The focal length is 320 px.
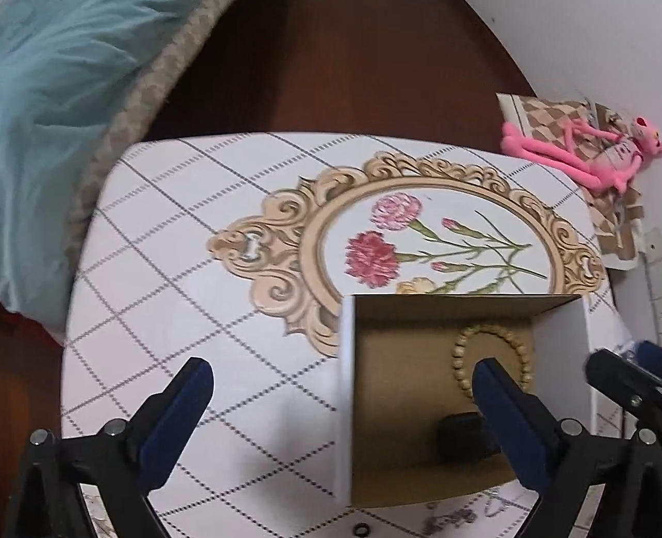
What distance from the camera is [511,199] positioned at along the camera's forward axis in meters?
0.286

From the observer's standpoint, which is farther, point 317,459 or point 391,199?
point 391,199

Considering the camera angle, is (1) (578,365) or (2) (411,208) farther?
(2) (411,208)

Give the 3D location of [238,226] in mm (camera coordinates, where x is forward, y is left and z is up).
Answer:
(263, 80, 36)

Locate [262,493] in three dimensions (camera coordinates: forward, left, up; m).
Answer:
(0.190, 0.053, -0.168)

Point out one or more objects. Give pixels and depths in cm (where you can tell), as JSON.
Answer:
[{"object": "thin chain", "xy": [451, 518]}, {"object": "table", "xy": [174, 279], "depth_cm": 24.5}, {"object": "open box", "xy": [346, 381], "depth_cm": 15.6}]

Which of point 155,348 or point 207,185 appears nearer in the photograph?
point 155,348

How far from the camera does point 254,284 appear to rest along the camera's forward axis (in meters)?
0.247

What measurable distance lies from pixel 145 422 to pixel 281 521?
0.187m

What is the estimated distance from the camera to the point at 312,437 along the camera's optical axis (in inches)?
8.18

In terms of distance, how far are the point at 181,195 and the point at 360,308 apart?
202 mm

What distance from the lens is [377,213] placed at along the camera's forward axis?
0.895ft

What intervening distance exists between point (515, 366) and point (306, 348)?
0.175 meters

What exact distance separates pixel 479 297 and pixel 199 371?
6.18 inches

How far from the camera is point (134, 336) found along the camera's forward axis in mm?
226

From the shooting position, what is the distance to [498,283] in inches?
10.01

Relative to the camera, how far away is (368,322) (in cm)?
23.2

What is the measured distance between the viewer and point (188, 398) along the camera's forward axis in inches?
3.54
